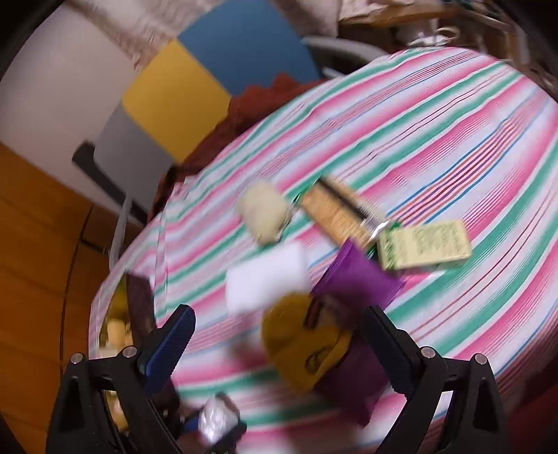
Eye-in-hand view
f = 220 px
Input: What's the z-distance of the purple fabric bags at (355,279) from the camera, in inches? Round it. Don't use digits.
Output: five inches
Input: Give the pixel coordinates of a yellow fabric pouch.
Output: (307,344)
Input: Of the two, the spot at (361,370) and the spot at (183,125), which one is farther back?
Output: the spot at (183,125)
